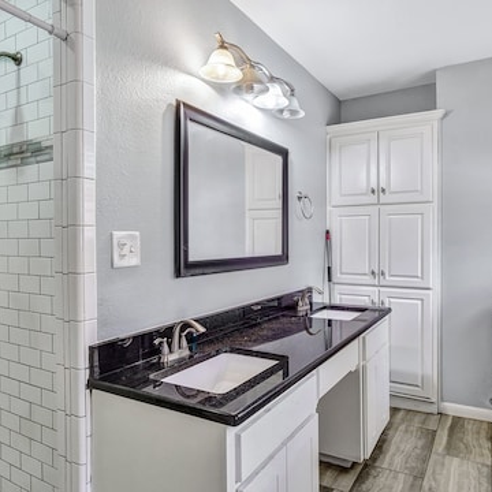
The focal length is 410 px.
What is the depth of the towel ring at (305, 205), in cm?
288.9
